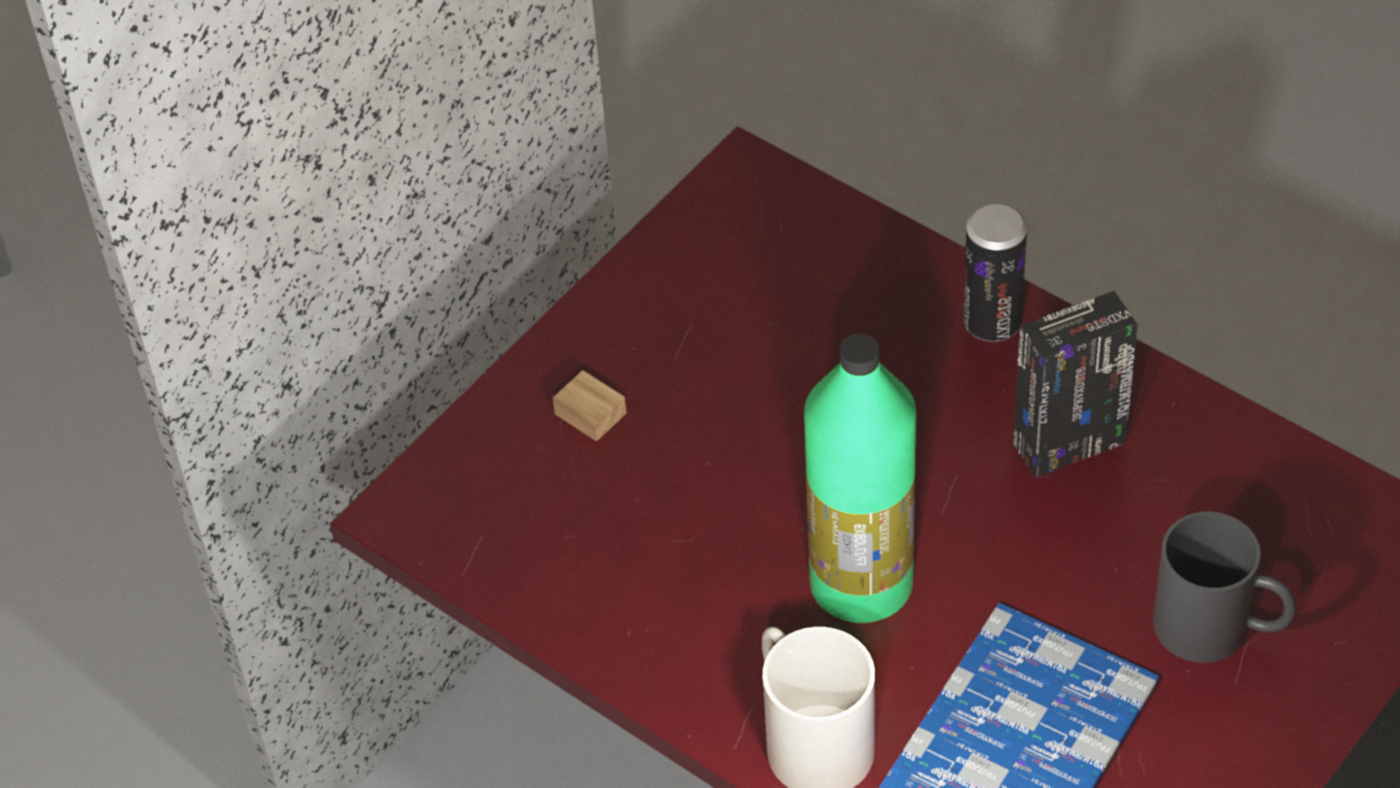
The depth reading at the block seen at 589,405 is 2.67 meters.
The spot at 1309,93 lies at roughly 3.92 meters from the camera.
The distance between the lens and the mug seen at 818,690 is 2.47 meters.
